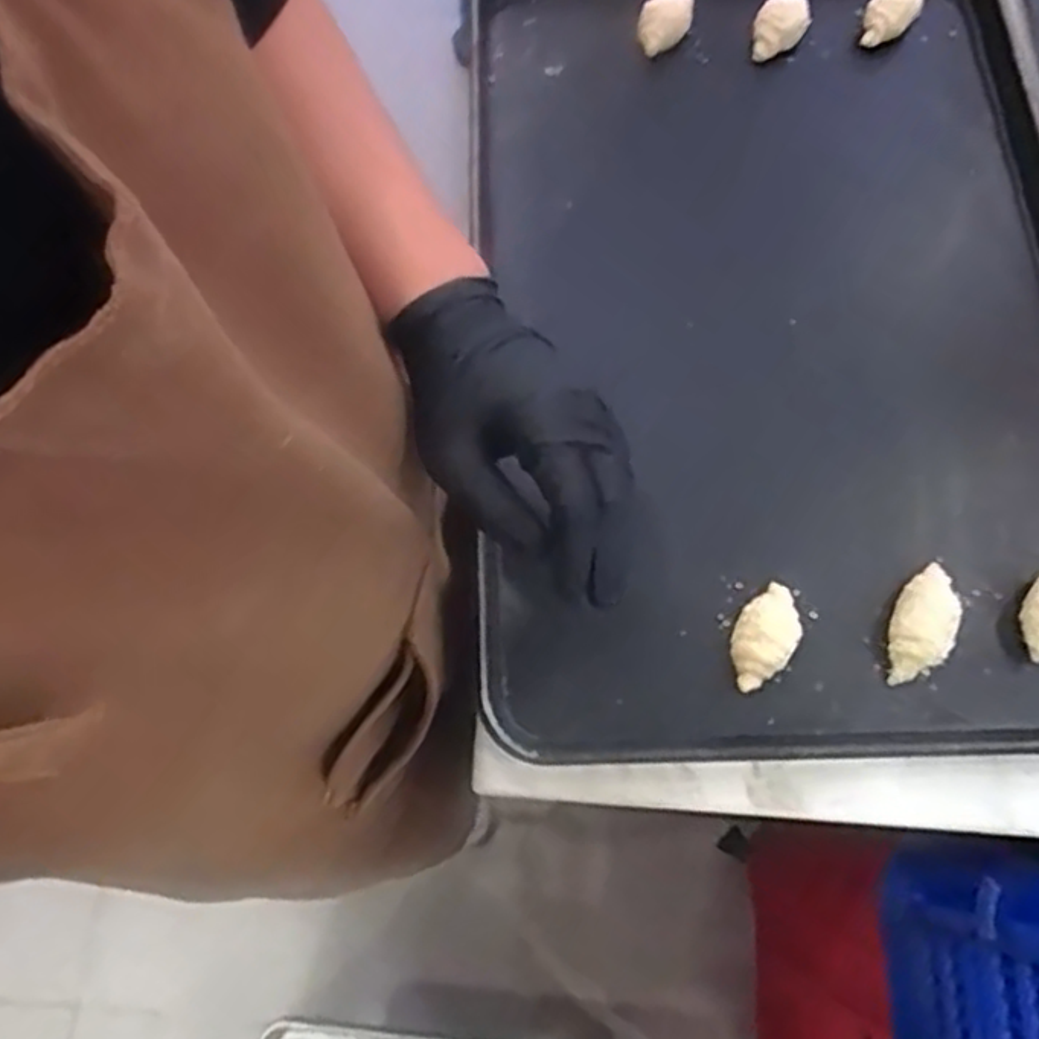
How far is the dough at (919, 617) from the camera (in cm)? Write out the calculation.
Endpoints: (937, 562), (905, 683)
True span ≈ 7.3 cm
Span in the image = √((937 - 905)² + (683 - 562)²) = 125 px
Focal length ≈ 940 px
Depth = focal length · true span / span in the image = 940 · 7.3 / 125 = 54.9 cm
